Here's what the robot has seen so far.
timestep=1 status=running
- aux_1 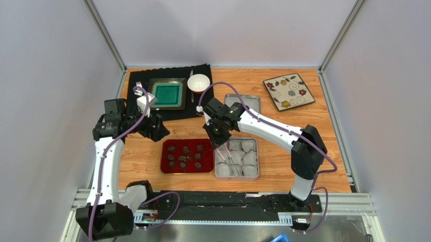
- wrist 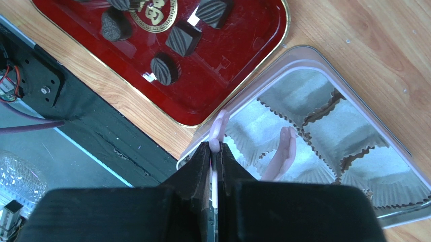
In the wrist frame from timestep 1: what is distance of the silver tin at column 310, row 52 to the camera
18.0 centimetres
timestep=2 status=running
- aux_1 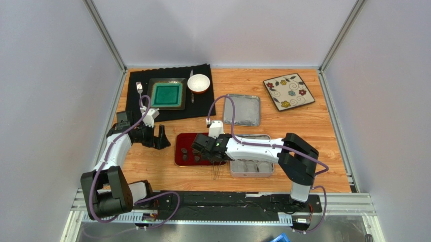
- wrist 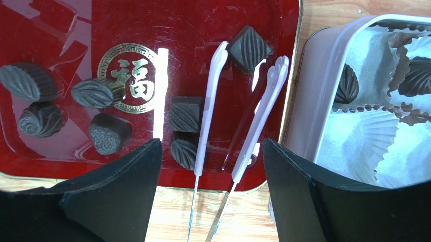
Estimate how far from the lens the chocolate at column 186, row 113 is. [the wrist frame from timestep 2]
16.3 centimetres
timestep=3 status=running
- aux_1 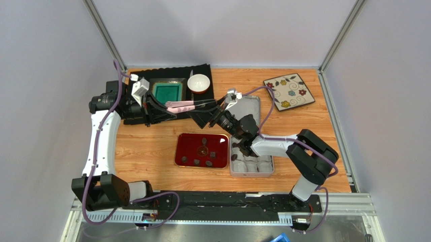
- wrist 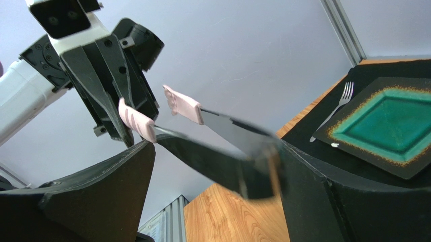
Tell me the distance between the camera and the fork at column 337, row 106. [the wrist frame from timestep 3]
54.6 centimetres
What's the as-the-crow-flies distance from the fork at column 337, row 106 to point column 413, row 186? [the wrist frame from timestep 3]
28.0 centimetres
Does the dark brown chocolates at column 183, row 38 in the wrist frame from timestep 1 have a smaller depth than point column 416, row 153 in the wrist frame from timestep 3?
yes
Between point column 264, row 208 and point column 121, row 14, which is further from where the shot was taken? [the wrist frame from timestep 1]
point column 121, row 14
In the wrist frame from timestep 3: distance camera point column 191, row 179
70.6 centimetres
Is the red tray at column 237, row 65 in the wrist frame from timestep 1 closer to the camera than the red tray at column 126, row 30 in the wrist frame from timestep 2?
no
